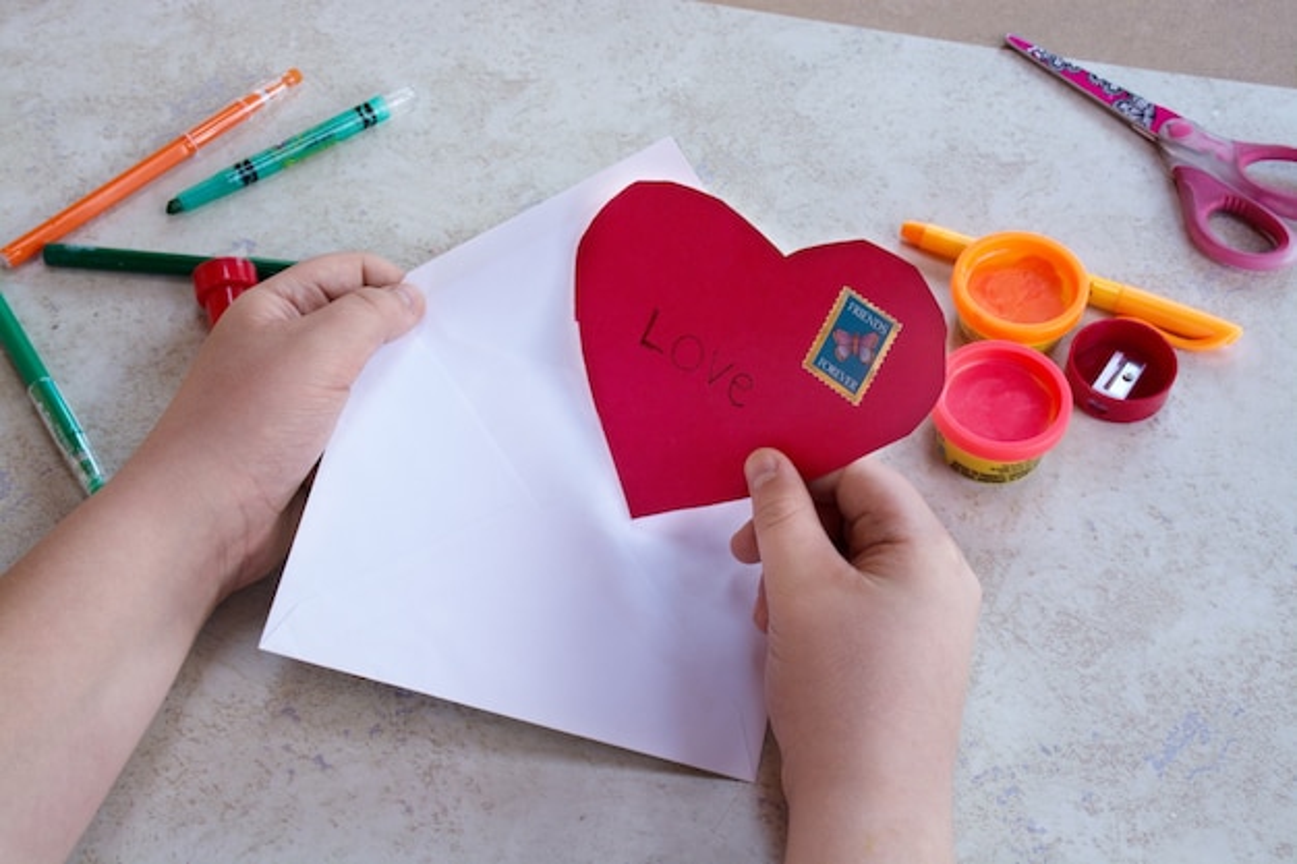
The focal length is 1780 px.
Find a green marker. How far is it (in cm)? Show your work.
Position in the image: (141, 260)
Endpoints: (42, 255), (291, 266)
Size in pixels = sqrt((291 - 42)**2 + (266 - 255)**2) = 249 px
Actual size ~ 8.6 cm
Distance from the camera = focal length * actual size / size in pixels = 1780 * 8.6 / 249 = 61.5 cm
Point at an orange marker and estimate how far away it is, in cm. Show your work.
Position in the image: (1105, 297)
Endpoints: (902, 226), (1233, 338)
Size in pixels = sqrt((1233 - 902)**2 + (338 - 226)**2) = 349 px
Actual size ~ 11.6 cm
Distance from the camera = focal length * actual size / size in pixels = 1780 * 11.6 / 349 = 59.2 cm
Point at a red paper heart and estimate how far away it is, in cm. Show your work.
Position in the image: (742, 344)
Endpoints: (577, 315), (941, 378)
Size in pixels = sqrt((941 - 577)**2 + (378 - 315)**2) = 369 px
Actual size ~ 11.4 cm
Distance from the camera = focal length * actual size / size in pixels = 1780 * 11.4 / 369 = 55.0 cm
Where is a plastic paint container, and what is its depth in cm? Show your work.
Position in the image: (999, 411)
Endpoints: (972, 477), (1026, 347)
Size in pixels = sqrt((1026 - 972)**2 + (477 - 347)**2) = 141 px
Actual size ~ 4.5 cm
Distance from the camera = focal length * actual size / size in pixels = 1780 * 4.5 / 141 = 56.8 cm
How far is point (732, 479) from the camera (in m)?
0.55
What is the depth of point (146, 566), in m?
0.53
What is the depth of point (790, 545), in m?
0.52
